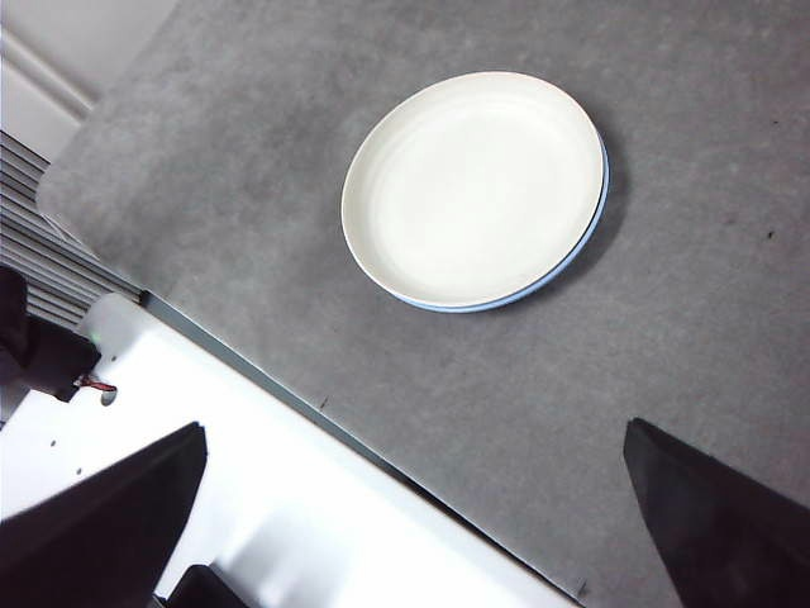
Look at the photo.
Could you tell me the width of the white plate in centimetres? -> Roughly 19.7 centimetres.
